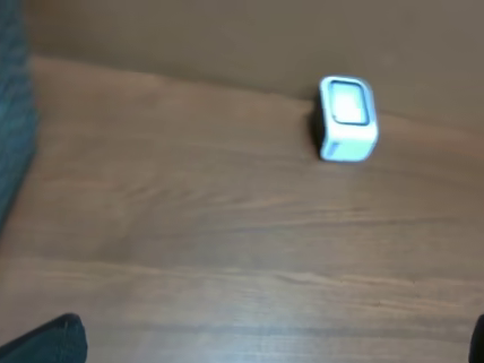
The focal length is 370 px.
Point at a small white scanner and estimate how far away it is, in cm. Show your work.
Pixel: (349, 129)
Endpoints: (348, 161), (349, 77)
Span in pixels = √((349 − 348)² + (161 − 77)²) = 84 px
Real span ≈ 14.1 cm
Depth = focal length × real span ÷ span in pixels = 370 × 14.1 ÷ 84 = 62.1 cm
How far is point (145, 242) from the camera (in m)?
0.46
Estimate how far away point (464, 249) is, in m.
0.58
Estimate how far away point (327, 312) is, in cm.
45.7
